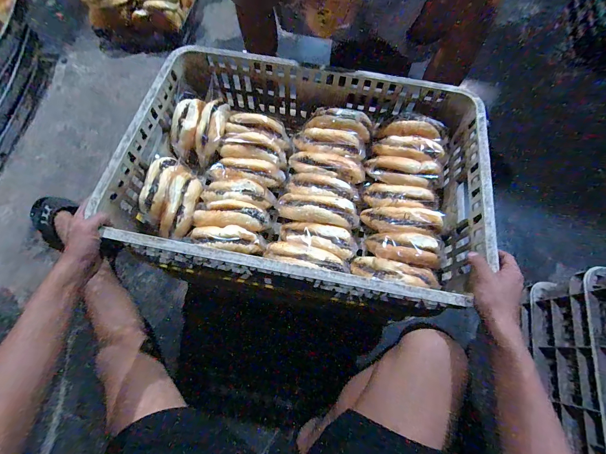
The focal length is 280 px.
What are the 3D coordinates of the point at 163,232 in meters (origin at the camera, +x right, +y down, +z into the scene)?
(-0.240, 0.009, 0.485)

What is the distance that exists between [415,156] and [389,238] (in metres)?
0.191

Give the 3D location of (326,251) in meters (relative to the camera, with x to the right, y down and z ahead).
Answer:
(0.040, 0.041, 0.480)

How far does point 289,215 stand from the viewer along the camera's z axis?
1.723ft

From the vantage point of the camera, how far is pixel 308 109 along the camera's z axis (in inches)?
25.28

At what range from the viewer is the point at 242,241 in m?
0.481

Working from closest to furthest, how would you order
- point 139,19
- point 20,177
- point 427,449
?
point 427,449
point 20,177
point 139,19

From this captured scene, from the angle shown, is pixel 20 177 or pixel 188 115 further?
pixel 20 177

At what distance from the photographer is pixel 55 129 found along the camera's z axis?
3.443 ft

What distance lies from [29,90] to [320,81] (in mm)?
1138

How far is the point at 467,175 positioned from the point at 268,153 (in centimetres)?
38.1

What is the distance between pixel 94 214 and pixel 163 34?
1.090 meters

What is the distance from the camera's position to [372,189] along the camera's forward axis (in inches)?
21.69

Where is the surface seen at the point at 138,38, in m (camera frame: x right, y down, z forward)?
(-0.676, -0.777, 1.155)

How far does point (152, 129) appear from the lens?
0.531 metres

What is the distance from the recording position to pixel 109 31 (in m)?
1.123

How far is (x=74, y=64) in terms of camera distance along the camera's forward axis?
3.687ft

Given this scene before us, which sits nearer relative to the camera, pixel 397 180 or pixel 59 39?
pixel 397 180

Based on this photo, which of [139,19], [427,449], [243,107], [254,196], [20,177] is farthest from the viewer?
[139,19]

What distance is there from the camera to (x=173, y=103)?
580 millimetres

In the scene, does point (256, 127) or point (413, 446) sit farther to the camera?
point (256, 127)

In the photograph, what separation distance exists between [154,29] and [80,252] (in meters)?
1.158

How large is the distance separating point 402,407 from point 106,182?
56.5 centimetres
